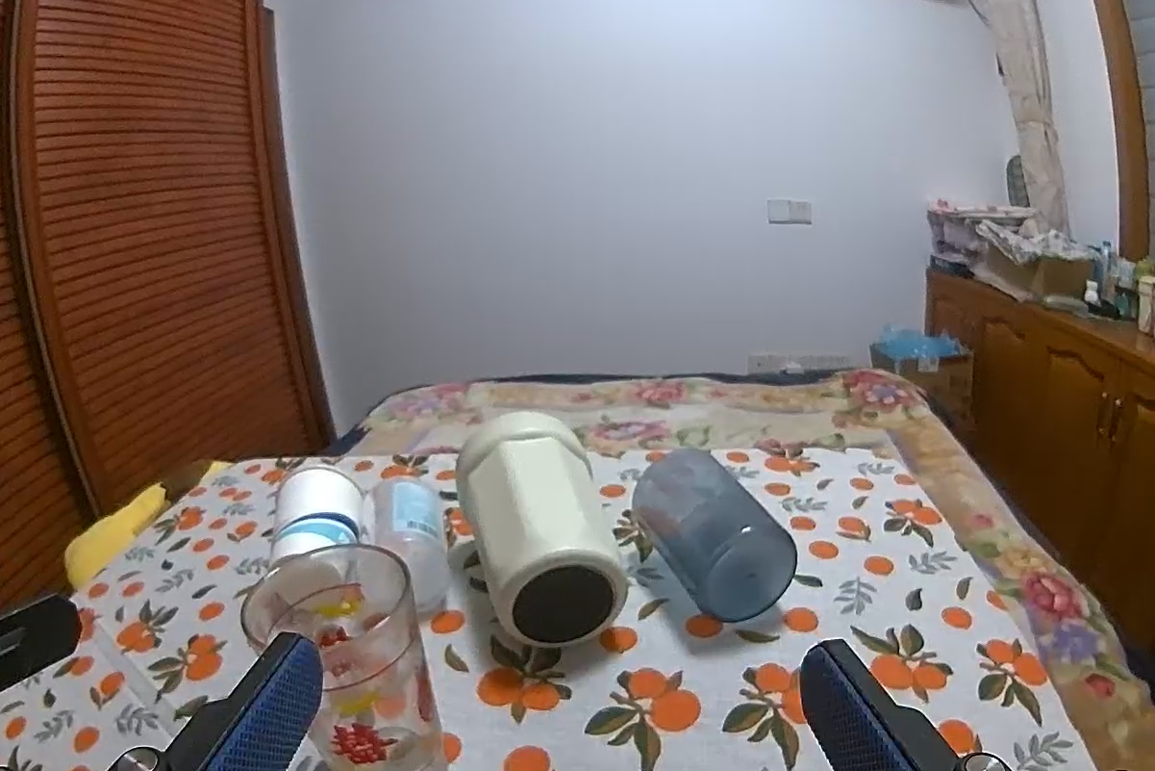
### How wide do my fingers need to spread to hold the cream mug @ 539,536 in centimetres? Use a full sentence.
To fit around the cream mug @ 539,536, the fingers should spread 7.0 centimeters.

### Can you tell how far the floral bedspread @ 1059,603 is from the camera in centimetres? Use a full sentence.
The floral bedspread @ 1059,603 lies at roughly 57.5 centimeters from the camera.

